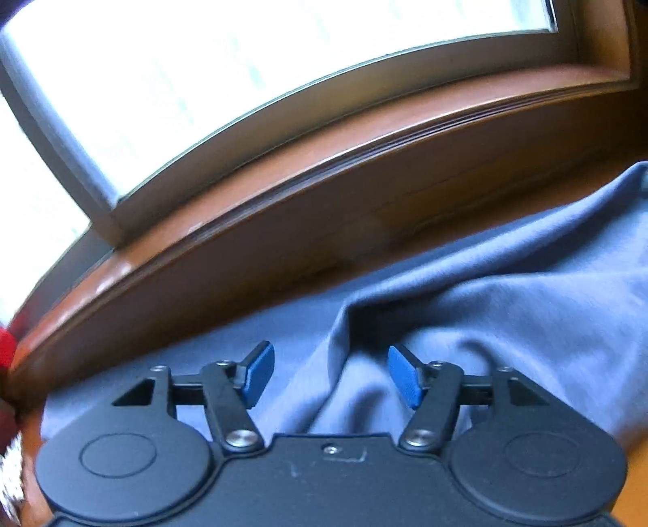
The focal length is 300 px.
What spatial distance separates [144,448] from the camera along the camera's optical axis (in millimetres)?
47

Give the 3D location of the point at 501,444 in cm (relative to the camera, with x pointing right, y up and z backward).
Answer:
(3.6, -3.6, -4.9)

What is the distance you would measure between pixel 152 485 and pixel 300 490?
0.027m

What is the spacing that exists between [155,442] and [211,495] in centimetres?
1.9

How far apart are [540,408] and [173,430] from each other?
0.087 m

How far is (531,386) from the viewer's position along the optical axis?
2.87 inches

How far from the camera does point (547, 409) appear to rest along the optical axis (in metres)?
0.056

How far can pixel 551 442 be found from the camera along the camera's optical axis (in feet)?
0.149

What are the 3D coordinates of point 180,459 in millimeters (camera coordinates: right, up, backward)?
(-29, -36, -46)

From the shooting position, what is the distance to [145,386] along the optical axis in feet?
0.256

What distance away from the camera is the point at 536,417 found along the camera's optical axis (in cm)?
5.5

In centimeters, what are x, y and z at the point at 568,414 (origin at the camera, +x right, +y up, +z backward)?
(6.1, -3.6, -5.3)

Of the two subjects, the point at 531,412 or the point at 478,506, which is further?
the point at 531,412

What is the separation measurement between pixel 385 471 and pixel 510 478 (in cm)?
2.5

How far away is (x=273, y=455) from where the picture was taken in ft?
0.172

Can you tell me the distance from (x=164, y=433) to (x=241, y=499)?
2.5 cm

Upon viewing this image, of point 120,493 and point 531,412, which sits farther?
point 531,412

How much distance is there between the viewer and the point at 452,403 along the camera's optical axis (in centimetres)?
7.0

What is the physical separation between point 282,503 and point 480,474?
0.118 feet

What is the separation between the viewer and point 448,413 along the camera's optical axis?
65 mm
